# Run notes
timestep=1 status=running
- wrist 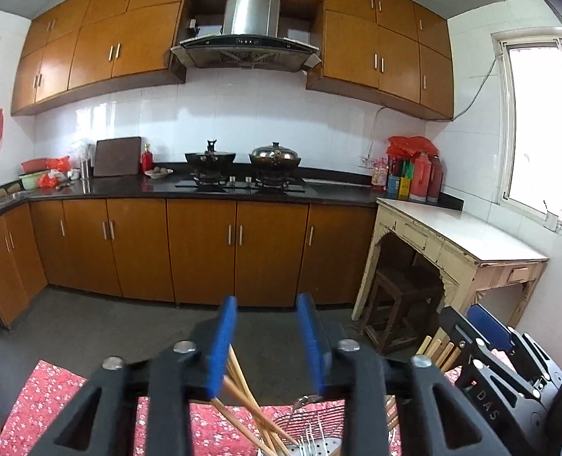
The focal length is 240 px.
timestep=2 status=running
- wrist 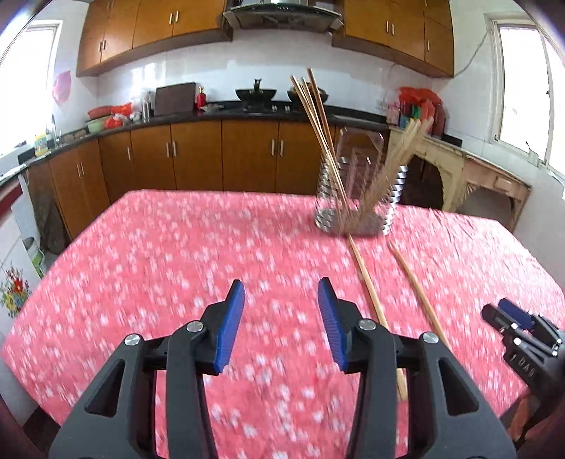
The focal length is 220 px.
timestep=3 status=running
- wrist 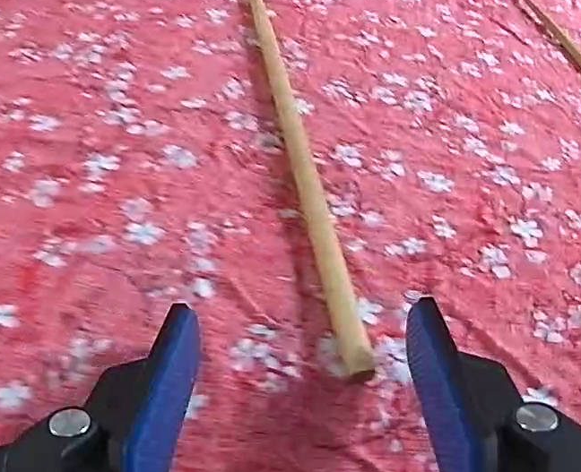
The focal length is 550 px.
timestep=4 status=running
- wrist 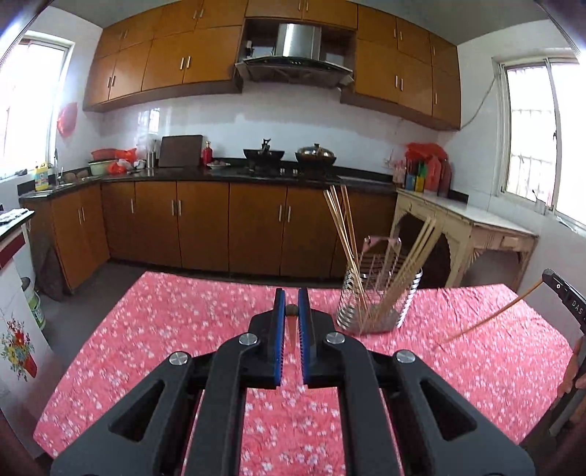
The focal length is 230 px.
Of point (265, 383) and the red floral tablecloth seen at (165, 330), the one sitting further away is the red floral tablecloth seen at (165, 330).
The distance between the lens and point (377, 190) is 1.48 m.
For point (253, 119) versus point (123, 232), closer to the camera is point (123, 232).
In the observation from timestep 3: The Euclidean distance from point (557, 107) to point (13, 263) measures 0.24 m.
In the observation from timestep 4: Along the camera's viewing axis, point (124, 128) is 1.64 m out.
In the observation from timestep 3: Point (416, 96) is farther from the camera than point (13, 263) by 0.09 m.
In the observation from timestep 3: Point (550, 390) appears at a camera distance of 0.13 m.
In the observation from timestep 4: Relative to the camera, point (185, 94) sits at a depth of 1.55 m.
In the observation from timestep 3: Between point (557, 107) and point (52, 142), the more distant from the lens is point (557, 107).
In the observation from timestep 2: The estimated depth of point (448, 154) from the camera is 0.72 m.
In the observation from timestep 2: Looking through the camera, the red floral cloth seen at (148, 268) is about 0.26 m away.
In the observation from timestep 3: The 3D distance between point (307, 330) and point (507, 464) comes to 0.07 m.
